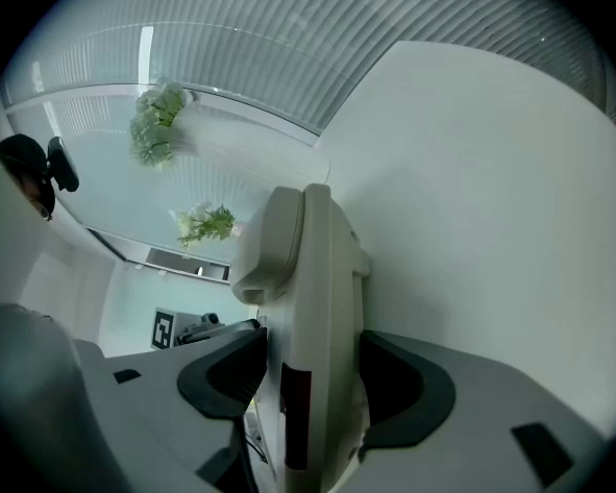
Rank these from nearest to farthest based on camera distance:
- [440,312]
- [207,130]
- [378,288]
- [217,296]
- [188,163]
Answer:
1. [440,312]
2. [378,288]
3. [207,130]
4. [188,163]
5. [217,296]

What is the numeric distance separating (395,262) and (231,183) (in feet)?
1.890

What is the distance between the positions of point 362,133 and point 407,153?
0.089m

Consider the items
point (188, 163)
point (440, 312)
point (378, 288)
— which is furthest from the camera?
point (188, 163)

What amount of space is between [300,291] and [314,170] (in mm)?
199

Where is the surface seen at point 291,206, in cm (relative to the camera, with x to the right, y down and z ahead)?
(-0.9, -2.1, 8.0)

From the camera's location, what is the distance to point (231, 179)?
49.3cm

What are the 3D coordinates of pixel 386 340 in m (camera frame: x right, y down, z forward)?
(0.038, 0.046, 0.065)

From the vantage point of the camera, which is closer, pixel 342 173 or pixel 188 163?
pixel 342 173

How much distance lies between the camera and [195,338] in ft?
0.570

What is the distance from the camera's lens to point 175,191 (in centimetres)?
50.9

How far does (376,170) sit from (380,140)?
0.117 feet

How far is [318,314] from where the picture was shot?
6.2 cm

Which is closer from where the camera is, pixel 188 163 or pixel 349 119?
pixel 349 119

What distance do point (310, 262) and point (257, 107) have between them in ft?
1.358

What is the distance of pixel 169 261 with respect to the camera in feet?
5.347

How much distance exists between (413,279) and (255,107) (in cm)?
43.8

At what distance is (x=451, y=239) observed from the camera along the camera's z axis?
66mm

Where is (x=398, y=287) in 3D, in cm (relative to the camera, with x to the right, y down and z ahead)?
(5.8, 2.6, 9.0)

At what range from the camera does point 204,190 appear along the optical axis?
52.3cm

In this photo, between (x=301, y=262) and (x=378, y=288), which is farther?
(x=378, y=288)

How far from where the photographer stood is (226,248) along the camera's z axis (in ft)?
3.132

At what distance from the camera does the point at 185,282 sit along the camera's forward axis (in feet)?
5.481
